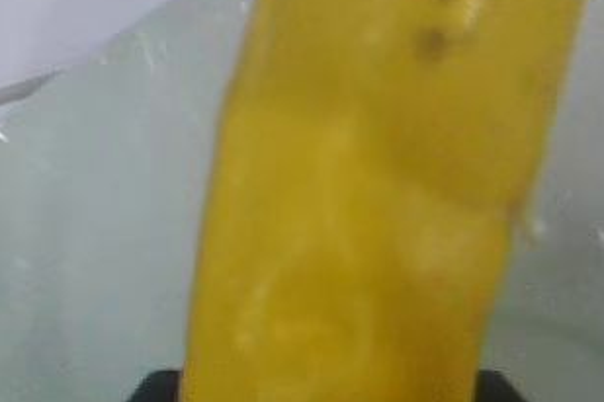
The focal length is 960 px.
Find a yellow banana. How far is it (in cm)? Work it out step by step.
Pixel: (395, 88)
Edges: (212, 184), (508, 238)
Size in pixels = √((508 - 212)² + (238 - 184)²) = 301 px
True size ≈ 3.2 cm
Distance from the camera = focal length × true size / size in pixels = 960 × 3.2 / 301 = 10.2 cm
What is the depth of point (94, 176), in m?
0.192
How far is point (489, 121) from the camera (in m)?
0.098
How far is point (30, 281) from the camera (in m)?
0.189
